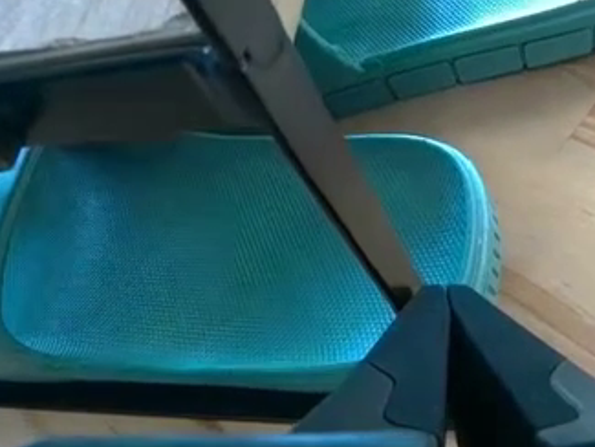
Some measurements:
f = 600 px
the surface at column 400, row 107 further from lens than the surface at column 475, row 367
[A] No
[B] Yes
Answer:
B
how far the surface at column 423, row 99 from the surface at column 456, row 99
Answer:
14 millimetres
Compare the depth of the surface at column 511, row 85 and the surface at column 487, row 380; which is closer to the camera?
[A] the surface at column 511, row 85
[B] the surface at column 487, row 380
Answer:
B
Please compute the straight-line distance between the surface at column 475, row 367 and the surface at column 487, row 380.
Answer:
6 millimetres
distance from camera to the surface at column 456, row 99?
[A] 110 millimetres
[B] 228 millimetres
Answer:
B
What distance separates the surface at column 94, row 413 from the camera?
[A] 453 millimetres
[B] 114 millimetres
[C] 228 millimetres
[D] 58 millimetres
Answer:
C
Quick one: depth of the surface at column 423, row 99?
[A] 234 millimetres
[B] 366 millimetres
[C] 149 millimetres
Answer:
A
